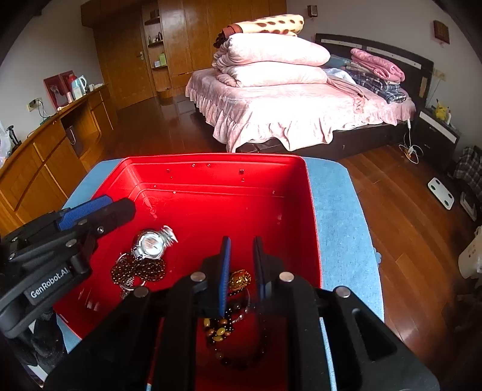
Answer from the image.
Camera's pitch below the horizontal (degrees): 45 deg
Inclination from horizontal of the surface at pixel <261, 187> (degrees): 85 deg
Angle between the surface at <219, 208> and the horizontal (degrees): 2 deg
